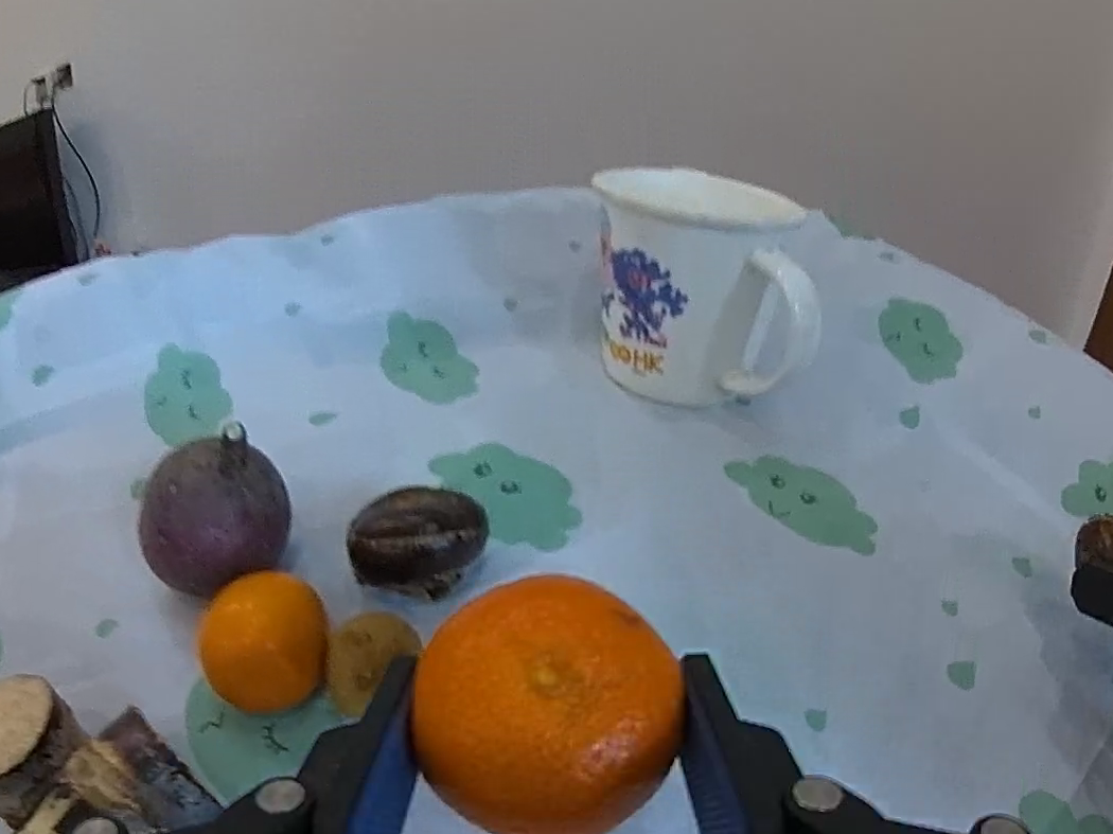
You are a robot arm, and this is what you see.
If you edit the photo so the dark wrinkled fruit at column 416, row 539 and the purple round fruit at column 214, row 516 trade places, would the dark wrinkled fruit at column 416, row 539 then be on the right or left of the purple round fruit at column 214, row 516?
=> Left
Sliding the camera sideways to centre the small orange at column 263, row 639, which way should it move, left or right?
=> Left
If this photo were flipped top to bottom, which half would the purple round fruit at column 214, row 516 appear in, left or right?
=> Left
